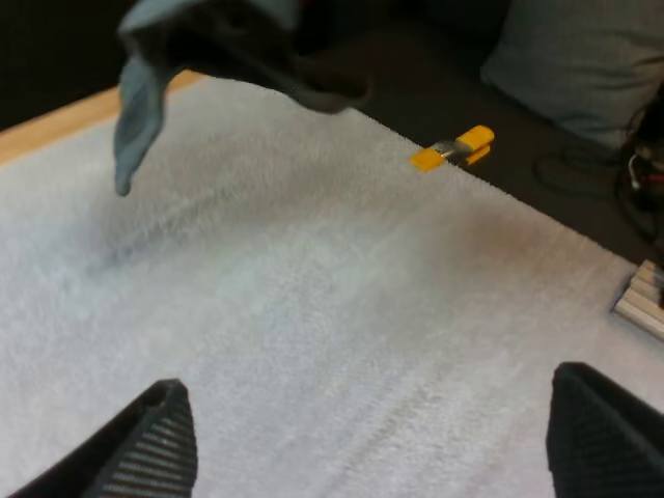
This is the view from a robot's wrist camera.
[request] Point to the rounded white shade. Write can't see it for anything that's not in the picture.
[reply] can't see it
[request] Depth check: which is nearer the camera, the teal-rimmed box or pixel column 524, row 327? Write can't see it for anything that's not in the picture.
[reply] can't see it
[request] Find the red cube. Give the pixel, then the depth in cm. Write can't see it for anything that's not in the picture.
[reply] can't see it
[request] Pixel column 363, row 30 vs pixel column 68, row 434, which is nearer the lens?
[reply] pixel column 68, row 434
